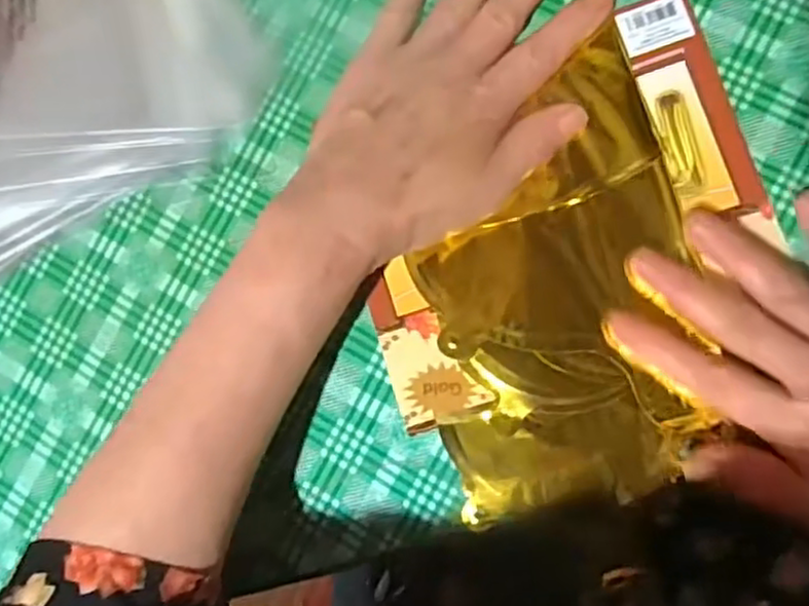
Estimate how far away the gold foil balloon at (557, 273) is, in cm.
33.4
